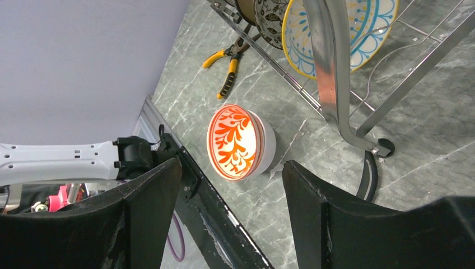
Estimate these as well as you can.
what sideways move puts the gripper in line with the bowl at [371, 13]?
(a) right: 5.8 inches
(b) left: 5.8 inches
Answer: a
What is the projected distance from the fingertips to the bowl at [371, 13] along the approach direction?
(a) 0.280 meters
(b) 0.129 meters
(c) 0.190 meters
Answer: c
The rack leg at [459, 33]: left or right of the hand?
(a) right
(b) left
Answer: a
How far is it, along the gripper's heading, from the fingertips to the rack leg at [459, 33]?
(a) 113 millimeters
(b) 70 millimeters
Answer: a
